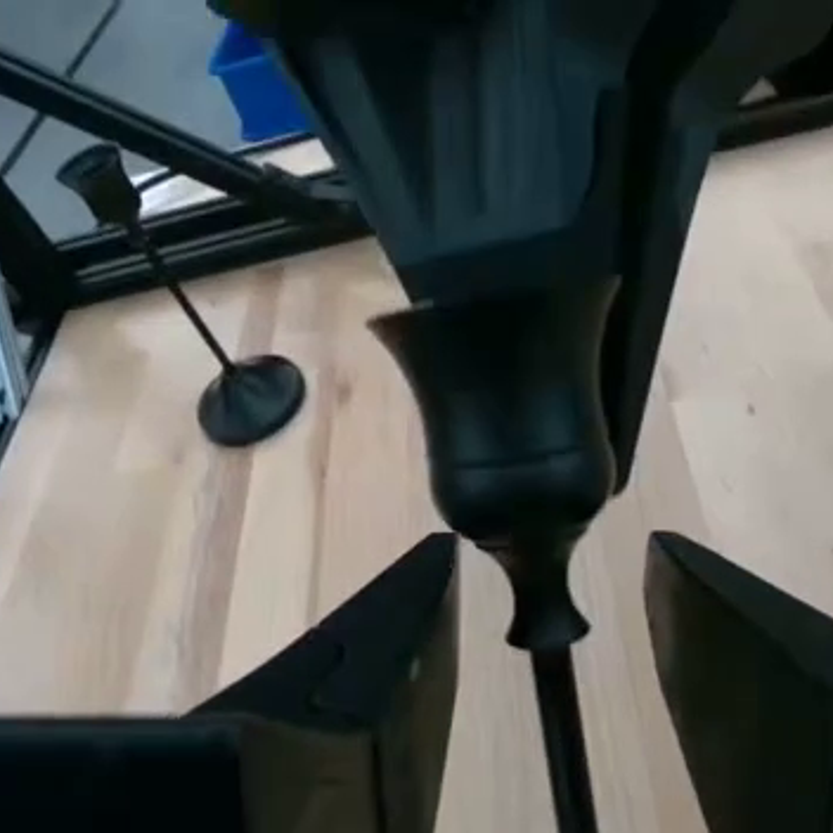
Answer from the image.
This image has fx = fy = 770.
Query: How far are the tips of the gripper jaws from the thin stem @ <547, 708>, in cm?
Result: around 2.1 cm
